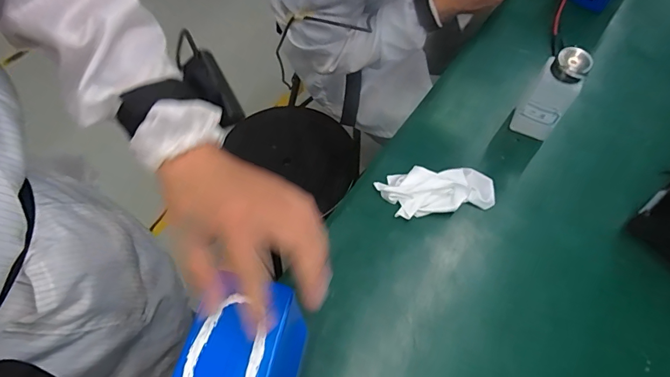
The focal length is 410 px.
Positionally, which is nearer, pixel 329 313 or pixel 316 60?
pixel 329 313

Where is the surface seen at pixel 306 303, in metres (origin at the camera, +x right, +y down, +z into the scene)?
(-0.022, 0.089, 0.314)

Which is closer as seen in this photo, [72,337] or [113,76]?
[113,76]

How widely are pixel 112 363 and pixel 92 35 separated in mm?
343

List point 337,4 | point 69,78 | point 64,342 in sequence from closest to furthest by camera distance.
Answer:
1. point 69,78
2. point 64,342
3. point 337,4

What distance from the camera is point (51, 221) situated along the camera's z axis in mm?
366

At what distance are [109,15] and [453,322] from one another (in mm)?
461

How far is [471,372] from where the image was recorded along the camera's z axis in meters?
0.46

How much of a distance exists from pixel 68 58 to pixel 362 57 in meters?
0.49

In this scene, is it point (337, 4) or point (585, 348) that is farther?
point (337, 4)

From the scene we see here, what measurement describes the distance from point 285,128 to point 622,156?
65.8 cm

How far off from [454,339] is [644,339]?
0.21 m

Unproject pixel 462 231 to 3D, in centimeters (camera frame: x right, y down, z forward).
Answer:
(16.8, 5.6, 53.4)

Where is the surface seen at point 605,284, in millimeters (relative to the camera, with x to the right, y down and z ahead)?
(334, 119, 502)

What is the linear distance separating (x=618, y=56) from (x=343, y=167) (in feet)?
1.80

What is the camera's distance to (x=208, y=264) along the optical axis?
0.30 metres

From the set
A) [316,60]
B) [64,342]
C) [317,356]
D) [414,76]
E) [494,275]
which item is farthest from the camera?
[414,76]

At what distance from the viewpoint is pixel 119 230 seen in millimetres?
436

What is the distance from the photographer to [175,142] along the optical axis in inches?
12.35

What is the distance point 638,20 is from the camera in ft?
2.24

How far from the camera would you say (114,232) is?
16.81 inches

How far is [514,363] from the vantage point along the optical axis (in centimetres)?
46.5

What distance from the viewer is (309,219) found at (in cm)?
32.6
